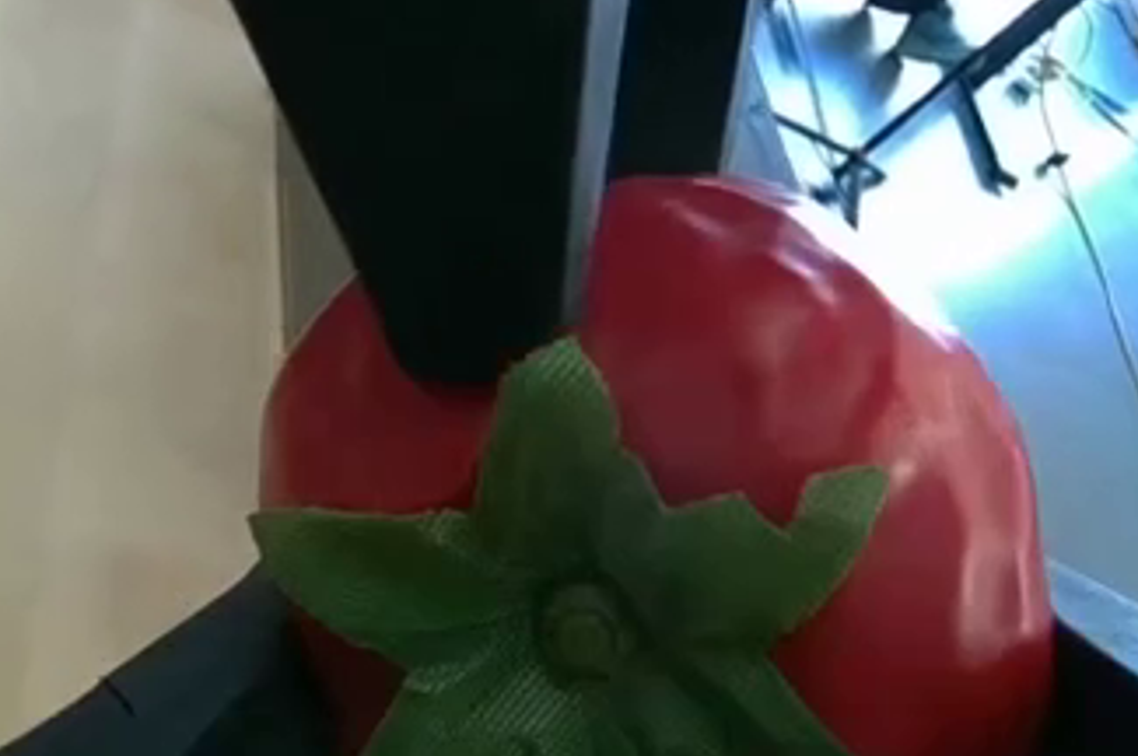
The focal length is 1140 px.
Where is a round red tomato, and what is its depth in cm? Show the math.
Position in the image: (782, 379)
Opposite edges: (311, 660), (1032, 495)
Apparent span = √((1032 − 311)² + (660 − 495)²) = 740 px
Actual span ≈ 5.5 cm
Distance from the camera = focal length × actual span / apparent span = 1140 × 5.5 / 740 = 8.5 cm
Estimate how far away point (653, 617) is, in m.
0.078
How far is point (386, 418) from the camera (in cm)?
8.5
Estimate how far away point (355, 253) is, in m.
0.079
